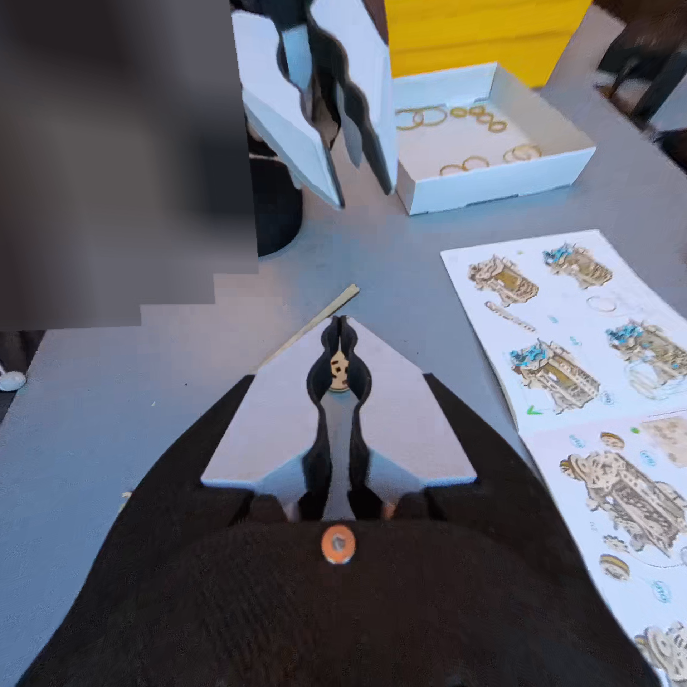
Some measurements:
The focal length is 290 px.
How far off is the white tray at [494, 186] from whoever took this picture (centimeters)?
26.1 centimeters
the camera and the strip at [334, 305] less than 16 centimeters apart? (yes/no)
no
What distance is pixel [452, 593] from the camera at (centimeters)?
4.5 centimeters
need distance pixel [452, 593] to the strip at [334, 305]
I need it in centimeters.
19.3 centimeters
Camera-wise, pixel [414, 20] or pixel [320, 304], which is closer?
pixel [320, 304]
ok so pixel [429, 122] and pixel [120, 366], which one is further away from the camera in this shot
pixel [429, 122]
